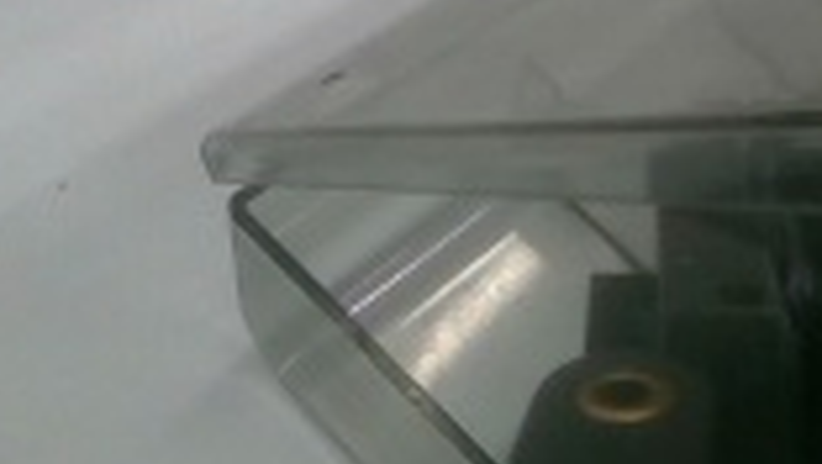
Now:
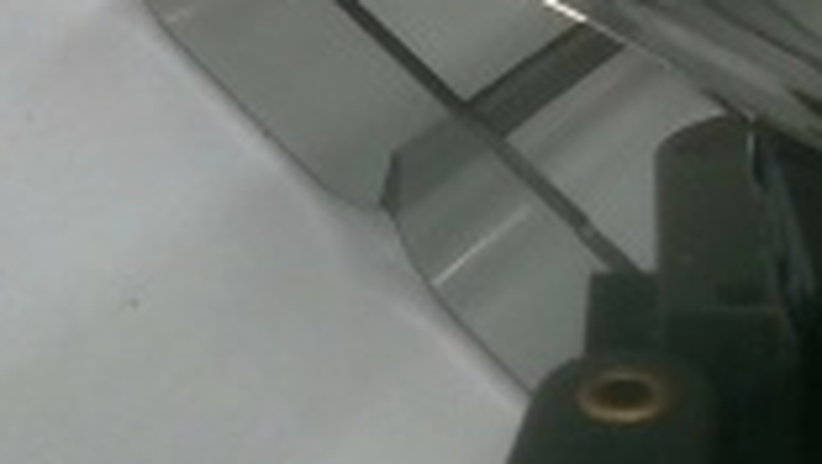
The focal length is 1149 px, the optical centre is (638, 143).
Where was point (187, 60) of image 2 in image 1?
[313, 420]
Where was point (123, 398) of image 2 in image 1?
out of view
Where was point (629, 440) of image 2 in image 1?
on the gripper
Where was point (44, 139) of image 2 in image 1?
out of view
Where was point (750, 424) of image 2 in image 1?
on the gripper
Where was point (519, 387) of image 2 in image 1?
out of view
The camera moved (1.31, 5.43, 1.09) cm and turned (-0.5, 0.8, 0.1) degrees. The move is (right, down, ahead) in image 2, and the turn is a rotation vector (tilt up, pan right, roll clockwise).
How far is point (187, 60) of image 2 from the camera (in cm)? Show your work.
Match in image 1: (313, 420)
Lens distortion: small
Corrected for the turn = (313, 420) rotated by (0.5, -0.8, -0.1) degrees = (297, 411)
Disparity in y = 411 - 60 = 351 px
Pixels from centre = 411 - 143 = 268 px
Depth = (focal length * move down - pixels from centre * move ahead) / disparity = (1149 * 5.43 - 268 * 1.09) / 351 = (6239.07 - 292.12) / 351 = 5946.95 / 351 = 16.9 cm
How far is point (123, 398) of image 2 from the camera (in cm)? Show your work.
Match in image 1: out of view, so can't triangulate
Estimated depth: about 14.1 cm
